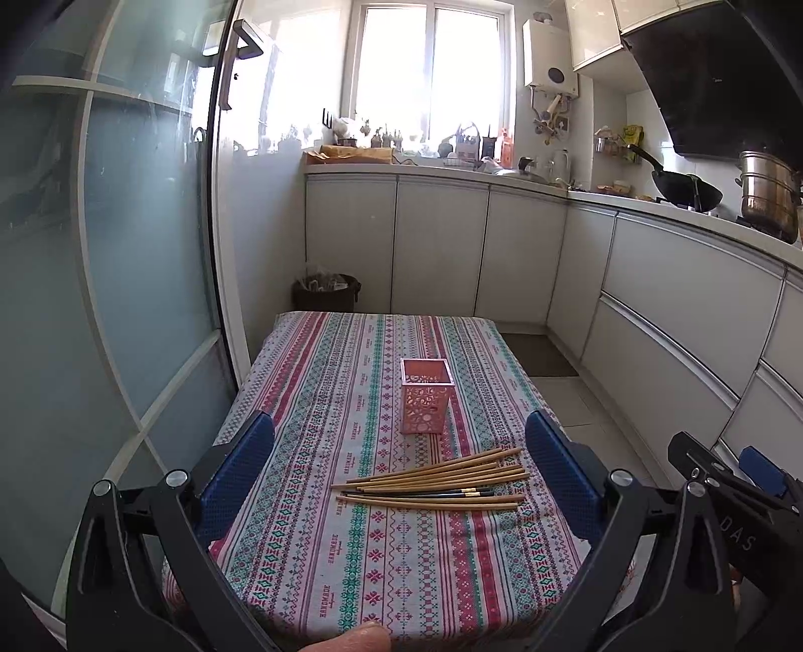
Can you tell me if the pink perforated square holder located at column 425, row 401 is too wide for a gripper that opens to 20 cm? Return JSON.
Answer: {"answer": false}
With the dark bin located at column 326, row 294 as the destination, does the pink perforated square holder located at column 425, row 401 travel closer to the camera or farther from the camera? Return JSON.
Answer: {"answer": "farther"}
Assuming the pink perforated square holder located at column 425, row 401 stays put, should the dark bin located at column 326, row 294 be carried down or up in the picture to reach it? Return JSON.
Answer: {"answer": "down"}
